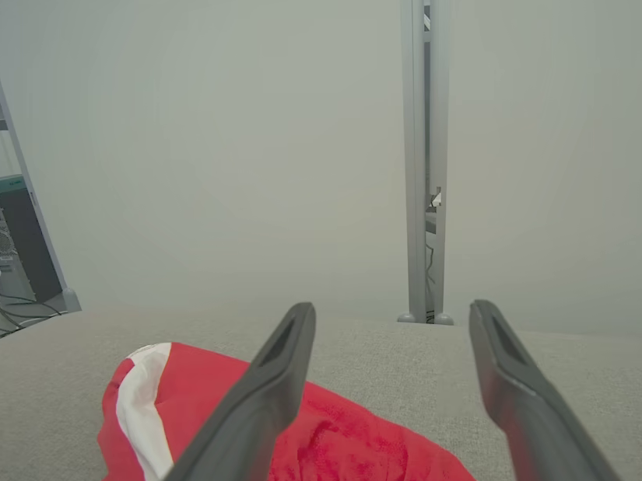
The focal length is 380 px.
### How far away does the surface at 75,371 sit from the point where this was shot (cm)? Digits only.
44.2

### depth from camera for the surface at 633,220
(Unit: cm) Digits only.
57.3

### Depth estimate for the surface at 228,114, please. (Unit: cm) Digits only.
80.3

